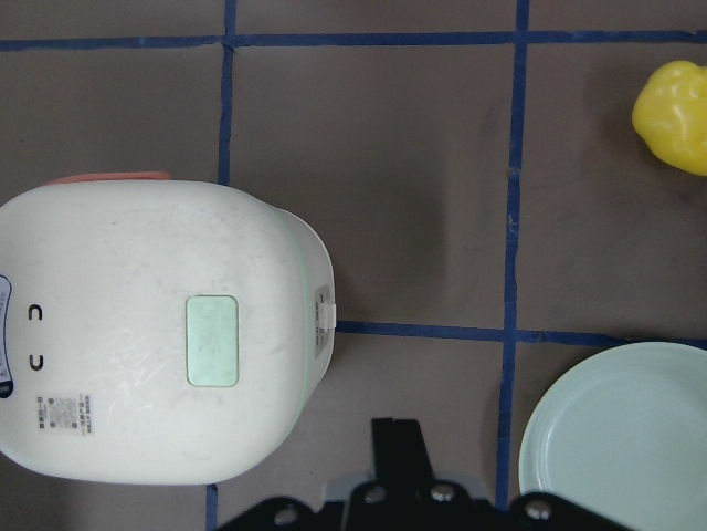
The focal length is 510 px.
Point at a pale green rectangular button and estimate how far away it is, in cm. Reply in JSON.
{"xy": [212, 314], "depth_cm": 25.1}
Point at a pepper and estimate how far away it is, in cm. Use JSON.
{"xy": [668, 116], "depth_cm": 36.3}
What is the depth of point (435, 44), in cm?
41.9
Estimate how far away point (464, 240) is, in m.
0.421
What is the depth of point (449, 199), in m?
0.421
